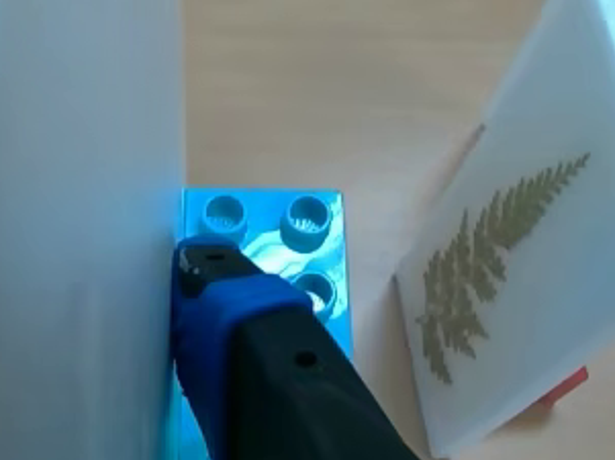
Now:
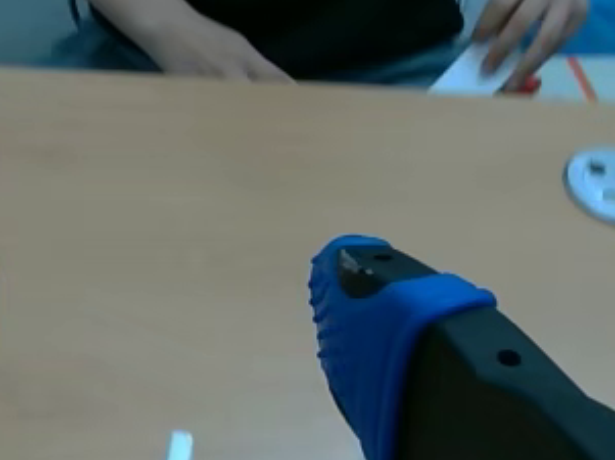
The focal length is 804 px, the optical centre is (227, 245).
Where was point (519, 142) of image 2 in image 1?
out of view
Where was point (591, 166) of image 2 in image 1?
out of view
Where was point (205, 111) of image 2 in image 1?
out of view
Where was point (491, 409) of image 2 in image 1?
on the gripper
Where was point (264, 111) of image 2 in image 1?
out of view
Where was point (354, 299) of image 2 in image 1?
on the gripper
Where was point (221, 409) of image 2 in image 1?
out of view
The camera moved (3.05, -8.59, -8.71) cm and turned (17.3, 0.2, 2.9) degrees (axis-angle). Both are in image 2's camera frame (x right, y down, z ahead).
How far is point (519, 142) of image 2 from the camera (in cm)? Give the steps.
In image 1: out of view, so can't triangulate
Depth by eye ≈ 55.6 cm
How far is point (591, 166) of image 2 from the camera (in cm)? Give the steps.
In image 1: out of view, so can't triangulate
Depth by eye ≈ 53.7 cm
